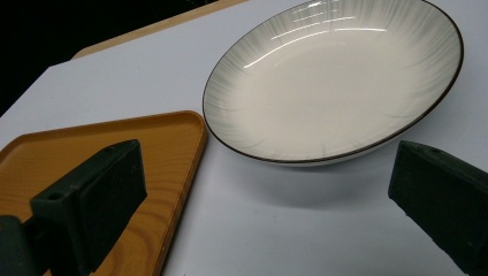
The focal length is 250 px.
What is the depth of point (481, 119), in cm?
14.8
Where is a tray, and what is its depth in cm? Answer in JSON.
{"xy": [43, 154], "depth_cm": 33.8}
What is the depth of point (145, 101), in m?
0.319
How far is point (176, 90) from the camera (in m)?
0.305
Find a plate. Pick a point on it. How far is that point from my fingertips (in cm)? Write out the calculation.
Where the fingertips would meet: pixel (263, 152), depth ≈ 11.2 cm
Plate: pixel (341, 71), depth ≈ 20.6 cm
Ahead = object depth - fingertip depth = 20.6 - 11.2 = 9.4 cm
Right of the fingertips ≈ 7.2 cm
Down from the fingertips ≈ -6.1 cm
Total distance = √(ahead² + right² + down²) = √(9.4² + 7.2² + (-6.1)²) = 13.3 cm
